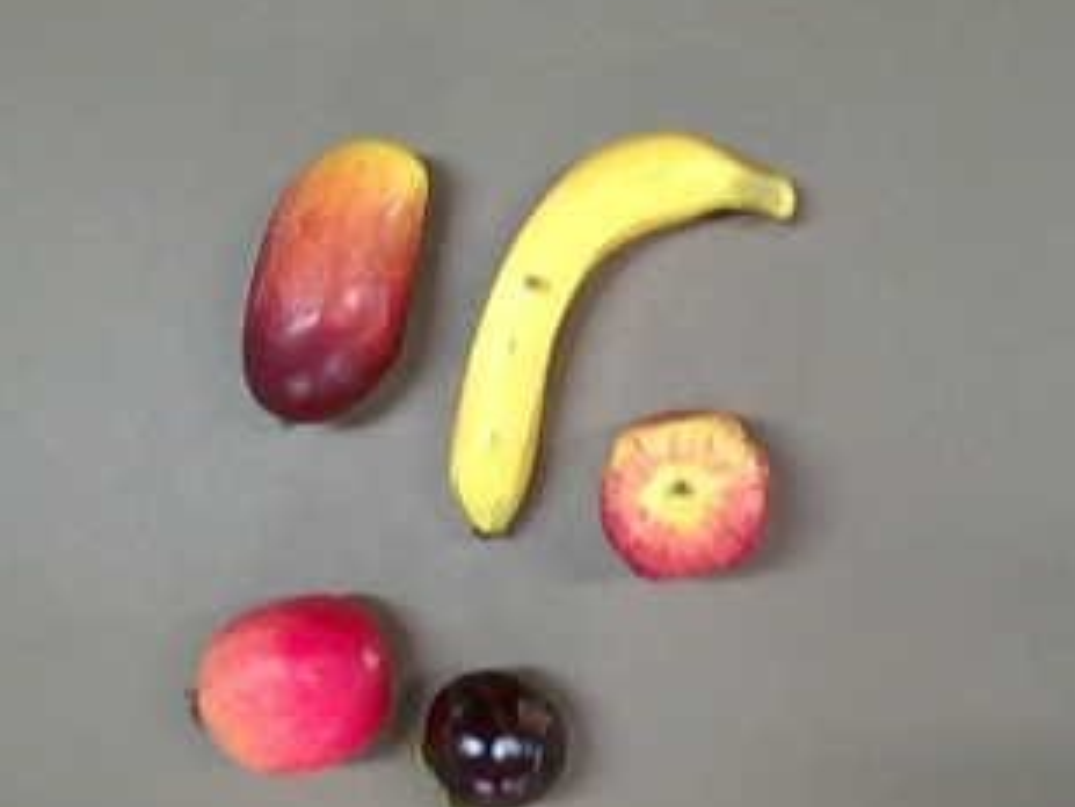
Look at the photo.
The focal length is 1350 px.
To get to the banana in this view, which way must the plain pinkish-red fruit at (x=297, y=680) slide, left or right?
right
Direction in the image for moving the dark glossy fruit at (x=499, y=742) to the red-and-yellow fruit at (x=335, y=266)? Answer up or down.
up
Going from the dark glossy fruit at (x=499, y=742) to the banana at (x=652, y=179), what are the camera-frame left/right, up/down and forward/back distances? Measure in cm.
right 6.2, then up 22.7, then back 0.7
For a robot that picked up the dark glossy fruit at (x=499, y=742), which way would it carry it to reach the red-and-yellow fruit at (x=335, y=266), left or right in the frame?
left
Does the red-and-yellow fruit at (x=335, y=266) stay within the width that fits between gripper fingers opened to 3 cm?
no
On the screen, which way vertically is the red-and-yellow fruit at (x=335, y=266) from the plain pinkish-red fruit at (x=297, y=680)? Up or down?
up
